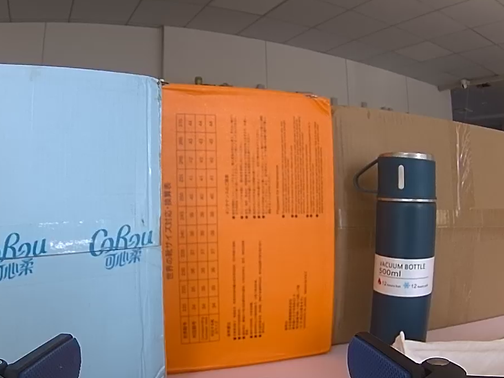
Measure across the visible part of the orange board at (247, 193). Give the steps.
True size ≈ 27.6 cm
Edges: (247, 89), (247, 363)
Size in the image = 363 - 89 = 274 px
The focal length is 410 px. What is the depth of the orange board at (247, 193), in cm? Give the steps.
Distance = focal length · true size / size in the image = 410 · 27.6 / 274 = 41.3 cm
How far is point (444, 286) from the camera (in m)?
0.477
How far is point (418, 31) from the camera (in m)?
3.491
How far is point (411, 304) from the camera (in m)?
0.375
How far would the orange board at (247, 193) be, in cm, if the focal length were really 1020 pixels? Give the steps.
Distance = focal length · true size / size in the image = 1020 · 27.6 / 274 = 102.7 cm
